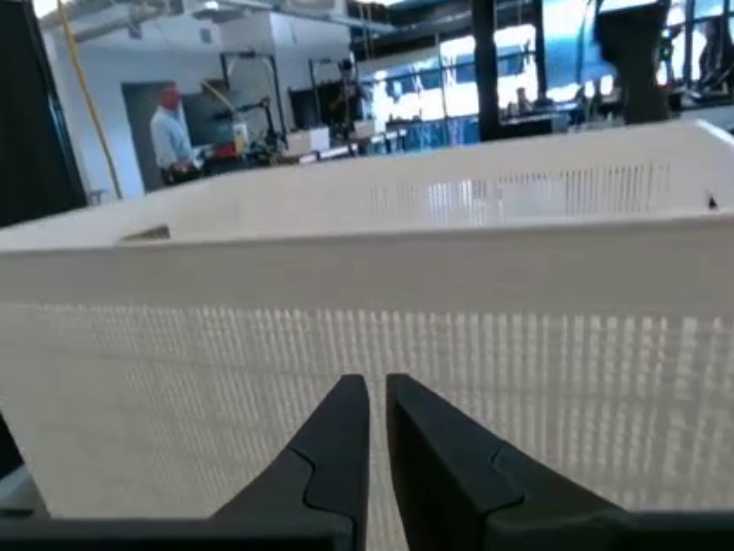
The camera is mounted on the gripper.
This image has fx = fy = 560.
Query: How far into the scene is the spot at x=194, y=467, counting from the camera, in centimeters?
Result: Depth: 23.6 centimeters.
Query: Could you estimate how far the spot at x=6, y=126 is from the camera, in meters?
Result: I'd estimate 1.735 meters.
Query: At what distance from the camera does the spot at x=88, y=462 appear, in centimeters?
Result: The camera is 26.5 centimeters from the spot at x=88, y=462.
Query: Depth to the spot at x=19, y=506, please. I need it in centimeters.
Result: Roughly 171.9 centimeters.
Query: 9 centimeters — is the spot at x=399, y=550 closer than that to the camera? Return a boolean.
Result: False
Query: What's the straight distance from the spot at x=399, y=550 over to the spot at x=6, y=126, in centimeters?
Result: Estimated: 202.7 centimeters.
